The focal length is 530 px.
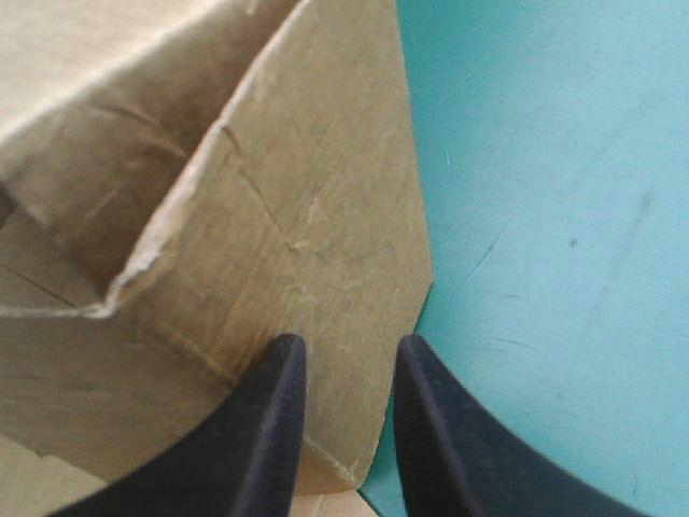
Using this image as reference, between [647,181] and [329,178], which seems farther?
[647,181]

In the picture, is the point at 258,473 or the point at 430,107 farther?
the point at 430,107

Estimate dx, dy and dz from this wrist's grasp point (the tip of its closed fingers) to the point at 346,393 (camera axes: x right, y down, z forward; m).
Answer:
(0.000, 0.021, 0.056)

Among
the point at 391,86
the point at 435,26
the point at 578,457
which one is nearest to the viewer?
the point at 391,86

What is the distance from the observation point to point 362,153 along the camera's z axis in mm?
142

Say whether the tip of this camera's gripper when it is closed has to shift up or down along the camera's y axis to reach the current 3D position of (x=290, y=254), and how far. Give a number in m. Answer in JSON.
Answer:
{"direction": "up", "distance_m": 0.027}

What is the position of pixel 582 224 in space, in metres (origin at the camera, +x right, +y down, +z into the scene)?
(0.115, -0.004, 0.257)

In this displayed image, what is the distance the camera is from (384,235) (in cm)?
17.7

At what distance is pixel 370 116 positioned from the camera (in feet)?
0.462

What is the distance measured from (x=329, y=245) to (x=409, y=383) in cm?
4.8

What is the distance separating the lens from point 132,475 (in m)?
0.067

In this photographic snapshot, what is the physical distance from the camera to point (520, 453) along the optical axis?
2.94 inches

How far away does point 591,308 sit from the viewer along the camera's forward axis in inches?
9.57

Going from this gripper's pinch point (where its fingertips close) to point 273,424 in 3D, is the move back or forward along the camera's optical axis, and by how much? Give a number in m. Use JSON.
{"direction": "back", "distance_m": 0.040}

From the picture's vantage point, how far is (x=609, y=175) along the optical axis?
0.857 feet

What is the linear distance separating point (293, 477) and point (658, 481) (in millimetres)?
179

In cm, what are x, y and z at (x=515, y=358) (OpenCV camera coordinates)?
(7.8, 5.7, 24.4)

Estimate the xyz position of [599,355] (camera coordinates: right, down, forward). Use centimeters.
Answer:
(11.2, 5.4, 23.5)

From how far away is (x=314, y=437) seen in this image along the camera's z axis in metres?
0.160

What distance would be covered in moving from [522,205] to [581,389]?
0.090 m

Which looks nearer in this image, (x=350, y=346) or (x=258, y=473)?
(x=258, y=473)

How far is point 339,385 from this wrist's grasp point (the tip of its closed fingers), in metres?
0.049

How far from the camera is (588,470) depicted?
0.221 metres

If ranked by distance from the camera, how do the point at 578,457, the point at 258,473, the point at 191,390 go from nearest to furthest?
the point at 258,473 < the point at 191,390 < the point at 578,457

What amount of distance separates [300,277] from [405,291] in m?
0.099

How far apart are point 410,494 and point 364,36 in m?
0.099

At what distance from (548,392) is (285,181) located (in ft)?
0.595
